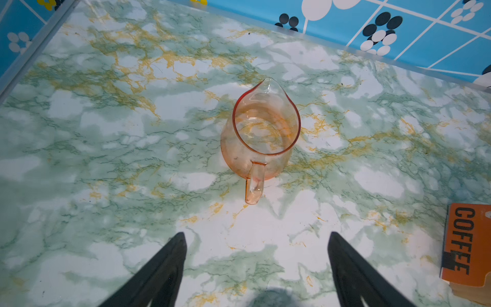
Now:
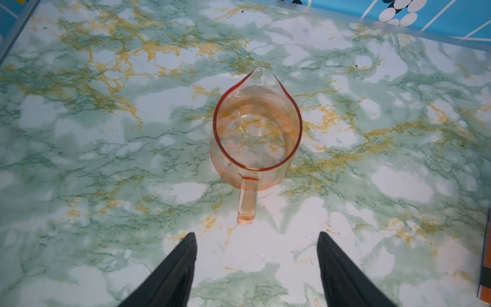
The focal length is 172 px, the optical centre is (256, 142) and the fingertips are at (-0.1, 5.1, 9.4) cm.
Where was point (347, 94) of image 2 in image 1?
[334, 106]
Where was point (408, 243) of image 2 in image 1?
[384, 231]
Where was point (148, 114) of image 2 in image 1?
[166, 113]
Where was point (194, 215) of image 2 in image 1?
[204, 201]
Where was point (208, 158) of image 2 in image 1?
[218, 152]
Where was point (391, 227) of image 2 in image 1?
[370, 217]
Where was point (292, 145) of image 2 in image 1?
[290, 144]
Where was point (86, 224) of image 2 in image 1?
[106, 205]
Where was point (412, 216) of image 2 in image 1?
[387, 208]
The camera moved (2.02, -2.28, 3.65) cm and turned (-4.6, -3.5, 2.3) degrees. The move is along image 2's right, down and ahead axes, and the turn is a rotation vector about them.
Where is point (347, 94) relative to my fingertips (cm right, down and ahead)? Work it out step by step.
Same point in image 1: (334, 106)
Lens distortion: small
With the camera's turn undone = (334, 106) rotated by (4.6, 3.5, -2.3) degrees = (347, 86)
Shift in y = 86 - 94 = -8 px, too small to triangulate
Estimated depth ≈ 25.7 cm
Right of the camera ≈ 13.5 cm
Down from the camera ≈ -6.7 cm
From the fingertips = (right, down, depth) - fingertips = (13.5, -6.7, 25.7) - (-0.1, 5.1, 9.4) = (13.6, -11.8, 16.3) cm
Between the fingers? no
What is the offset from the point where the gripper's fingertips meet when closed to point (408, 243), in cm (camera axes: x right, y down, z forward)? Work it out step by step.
Same point in image 1: (384, 231)
Lens distortion: small
With the camera's turn undone = (384, 231) rotated by (4.6, 3.5, -2.3) degrees = (399, 213)
Shift in y = 213 - 243 = -30 px
Pixels from centre = 213 - 142 = 71 px
Depth = (focal length * move down - pixels from centre * move ahead) / shift = (172 * (-2.28) - 71 * 3.65) / (-30) = (-392.16 - 259.15) / (-30) = -651.31 / (-30) = 21.7 cm
Right of the camera ≈ 19.2 cm
Down from the camera ≈ 12.0 cm
From the fingertips = (right, down, depth) - fingertips = (19.2, 12.0, 21.7) - (-0.1, 5.1, 9.4) = (19.3, 6.9, 12.3) cm
Between the fingers? no
